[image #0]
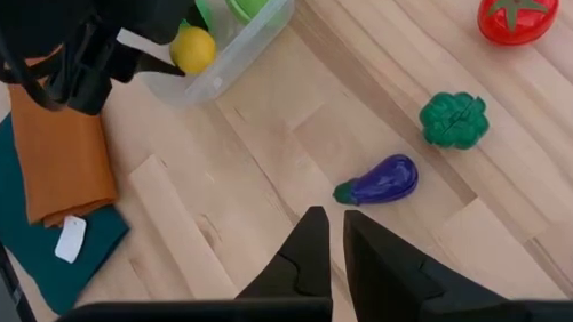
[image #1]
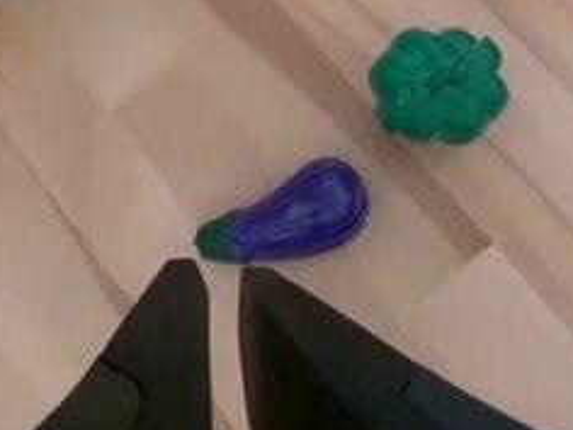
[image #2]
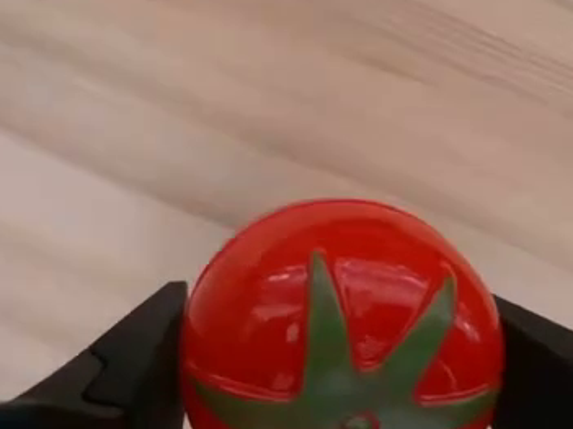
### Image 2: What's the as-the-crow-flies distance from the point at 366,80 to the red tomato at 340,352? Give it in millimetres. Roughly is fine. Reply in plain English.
Looks like 100 mm.

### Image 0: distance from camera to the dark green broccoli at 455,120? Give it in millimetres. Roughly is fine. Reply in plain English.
273 mm or so.

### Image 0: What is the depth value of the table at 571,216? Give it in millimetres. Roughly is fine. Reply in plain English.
The table at 571,216 sits about 284 mm away.

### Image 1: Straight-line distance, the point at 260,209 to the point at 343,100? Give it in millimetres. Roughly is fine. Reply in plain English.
It comes to 65 mm.

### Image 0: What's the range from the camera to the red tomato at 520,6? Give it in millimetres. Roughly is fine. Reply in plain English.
The camera is 274 mm from the red tomato at 520,6.

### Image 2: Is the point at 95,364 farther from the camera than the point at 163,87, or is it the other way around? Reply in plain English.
Farther: the point at 163,87

